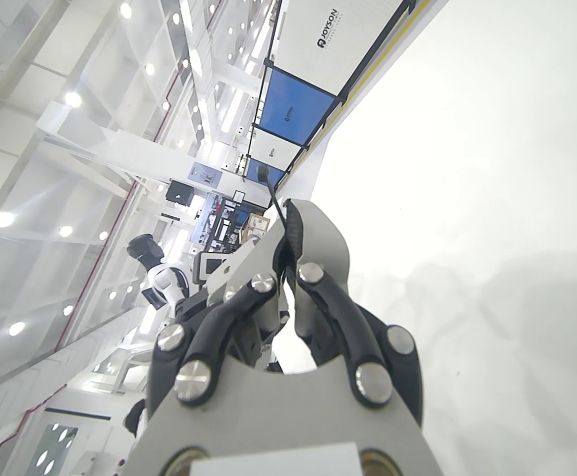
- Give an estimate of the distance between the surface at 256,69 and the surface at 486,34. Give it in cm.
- Approximately 738.7 centimetres
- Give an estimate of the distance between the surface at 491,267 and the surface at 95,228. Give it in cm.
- Approximately 751.2 centimetres
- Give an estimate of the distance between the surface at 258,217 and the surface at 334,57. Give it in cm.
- Approximately 187.6 centimetres
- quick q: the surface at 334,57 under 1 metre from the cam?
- No
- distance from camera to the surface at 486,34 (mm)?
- Approximately 210 millimetres
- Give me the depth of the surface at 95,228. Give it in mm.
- Approximately 5848 millimetres
